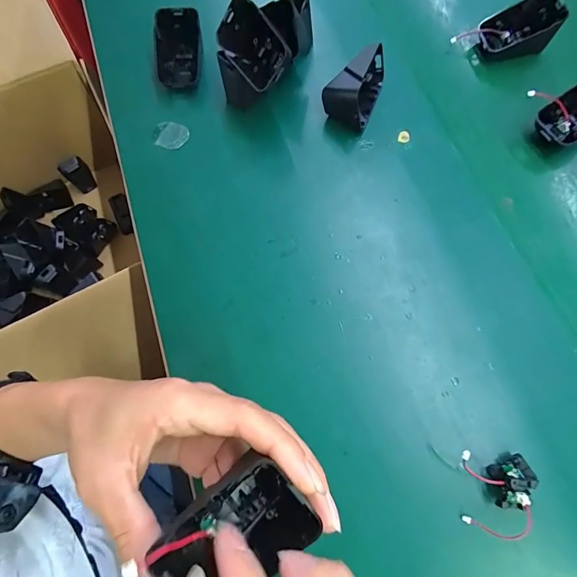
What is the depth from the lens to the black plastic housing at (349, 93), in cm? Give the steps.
Edge pixels: (379, 42), (339, 123)
Physical span parallel to the image plane ≈ 8.3 cm
Span in the image = √((379 − 339)² + (123 − 42)²) = 90 px
Focal length ≈ 370 px
Distance = focal length × physical span / span in the image = 370 × 8.3 / 90 = 34.1 cm
